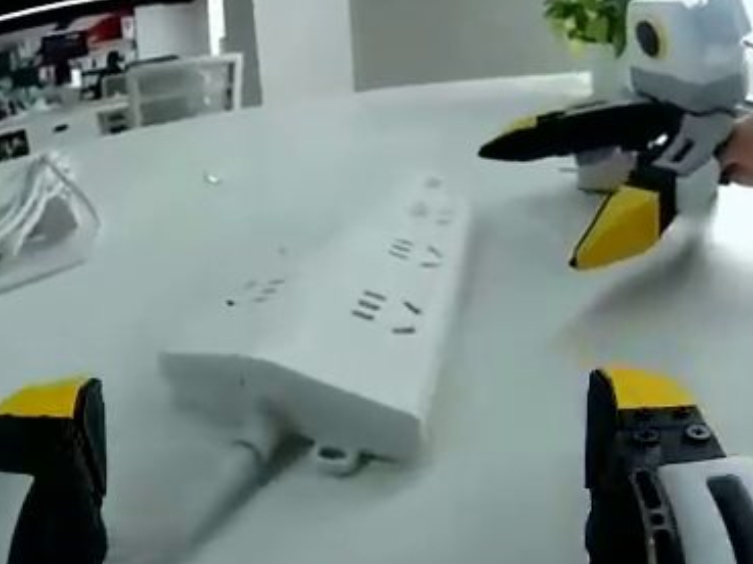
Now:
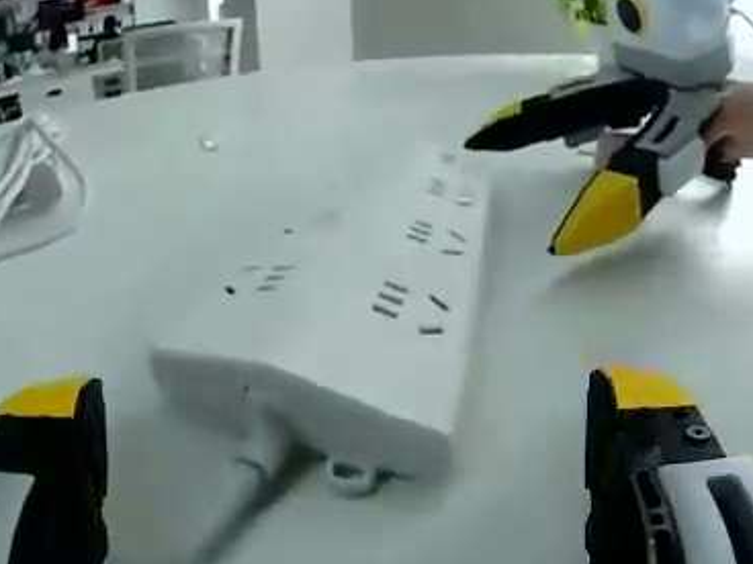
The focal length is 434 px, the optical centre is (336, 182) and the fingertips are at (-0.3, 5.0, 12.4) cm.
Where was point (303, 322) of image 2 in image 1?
[291, 326]
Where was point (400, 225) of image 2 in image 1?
[383, 244]
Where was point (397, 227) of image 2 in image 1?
[381, 245]
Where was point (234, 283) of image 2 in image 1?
[235, 297]
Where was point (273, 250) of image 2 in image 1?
[268, 267]
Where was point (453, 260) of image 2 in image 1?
[429, 272]
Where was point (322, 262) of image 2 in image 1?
[311, 276]
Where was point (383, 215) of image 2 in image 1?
[369, 235]
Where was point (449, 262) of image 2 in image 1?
[425, 273]
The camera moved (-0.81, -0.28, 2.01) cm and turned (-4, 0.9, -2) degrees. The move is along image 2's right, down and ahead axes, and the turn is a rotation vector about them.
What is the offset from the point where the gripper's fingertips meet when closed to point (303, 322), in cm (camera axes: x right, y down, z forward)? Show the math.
Same point in image 1: (291, 326)
Lens distortion: small
Without the rotation = (291, 326) rotated by (4, -0.9, 2) degrees = (281, 292)
Disparity in y = 292 - 322 = -30 px
Pixels from centre = 292 - 182 = 110 px
Depth = (focal length * move down - pixels from centre * move ahead) / disparity = (434 * (-0.28) - 110 * 2.01) / (-30) = (-121.52 - 221.1) / (-30) = -342.62 / (-30) = 11.4 cm
Right of the camera = (x - centre x) * depth / focal length = (303 - 336) * 11.4 / 434 = -0.9 cm
Down from the camera = (y - centre y) * depth / focal length = (322 - 182) * 11.4 / 434 = 3.7 cm
Offset = (right, down, depth) - fingertips = (-0.9, 3.7, 11.4) - (-0.3, 5.0, 12.4) = (-0.6, -1.3, -1.0) cm
Between the fingers? maybe
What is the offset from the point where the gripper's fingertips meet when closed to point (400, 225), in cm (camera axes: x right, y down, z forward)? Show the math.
Same point in image 1: (383, 244)
Lens distortion: small
Without the rotation = (383, 244) rotated by (4, -0.9, 2) degrees = (374, 215)
Disparity in x = 374 - 400 = -26 px
Pixels from centre = 374 - 336 = 38 px
Depth = (focal length * move right - pixels from centre * move ahead) / disparity = (434 * (-0.81) - 38 * 2.01) / (-26) = (-351.54 - 76.38) / (-26) = -427.92 / (-26) = 16.5 cm
Right of the camera = (x - centre x) * depth / focal length = (400 - 336) * 16.5 / 434 = 2.4 cm
Down from the camera = (y - centre y) * depth / focal length = (225 - 182) * 16.5 / 434 = 1.6 cm
Offset = (right, down, depth) - fingertips = (2.4, 1.6, 16.5) - (-0.3, 5.0, 12.4) = (2.7, -3.4, 4.1) cm
Between the fingers? no
